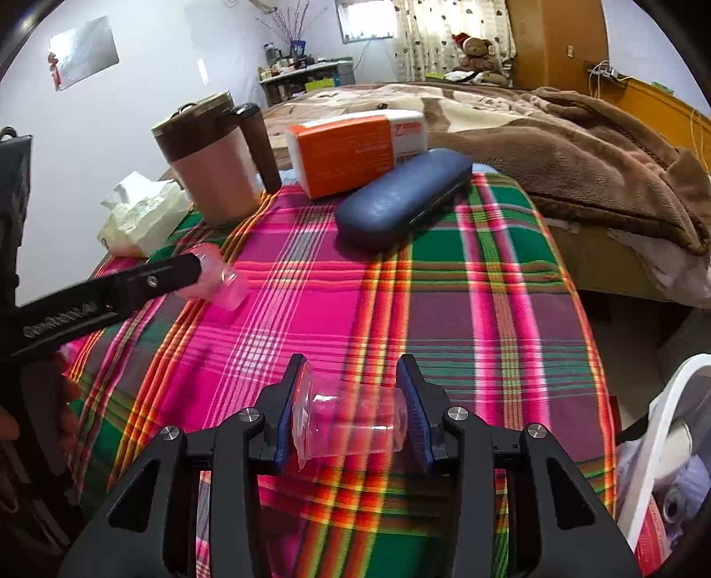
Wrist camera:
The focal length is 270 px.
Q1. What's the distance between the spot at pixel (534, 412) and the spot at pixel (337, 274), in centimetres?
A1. 14.4

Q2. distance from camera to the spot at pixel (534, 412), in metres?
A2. 0.098

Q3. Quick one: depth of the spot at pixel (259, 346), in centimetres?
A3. 15.4

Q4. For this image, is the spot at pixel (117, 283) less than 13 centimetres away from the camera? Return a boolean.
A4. True

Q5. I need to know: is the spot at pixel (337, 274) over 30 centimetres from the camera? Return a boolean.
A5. False

